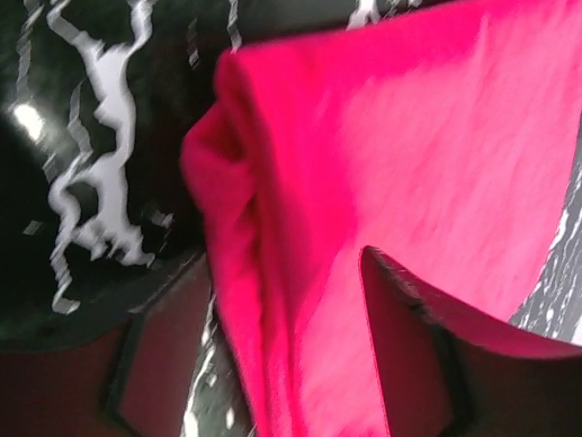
How far is pixel 439,273 from me, looking through this camera (m)?
=> roughly 0.213 meters
How far is pixel 270,211 from me, looking through this camera (m)?
=> roughly 0.130 meters
How far is pixel 515,302 from me, looking through this camera (m)?
=> roughly 0.301 meters
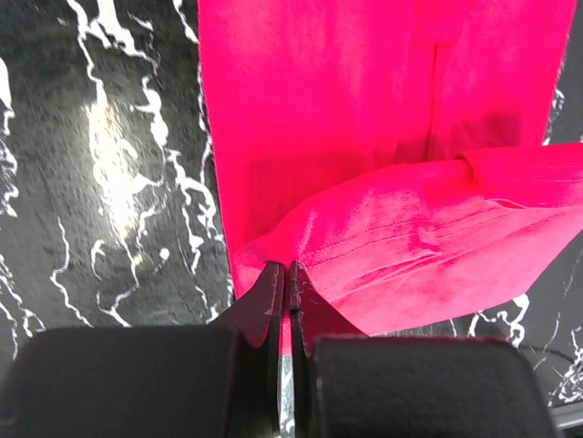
How far is pixel 15,324 from me, looking through this camera (m)?
=> roughly 0.220 meters
How far is pixel 375,76 from me, looking through this camera (m)?
=> roughly 0.198 meters
How far is pixel 62,248 from me, looking through this camera (m)?
=> roughly 0.207 meters
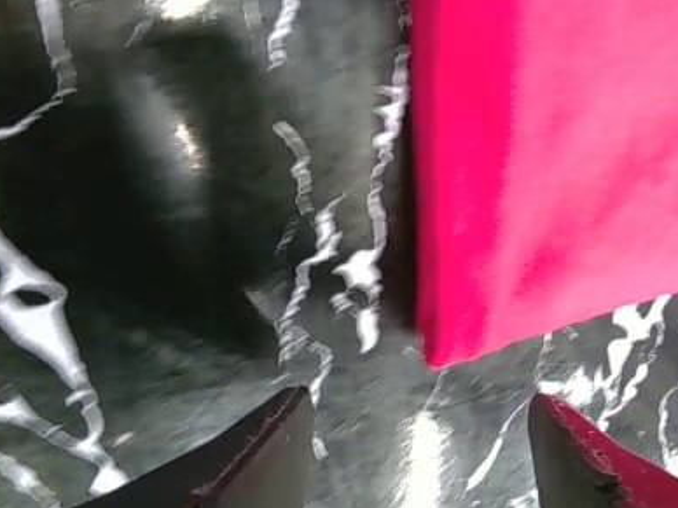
How far is pixel 493,210 from me, looking through this camera (m)?
=> roughly 0.146 meters
How far is pixel 180,325 from me, looking through this camera (m)?
=> roughly 0.146 meters
How far is pixel 518,302 from me, looking through this camera (m)?
=> roughly 0.156 meters
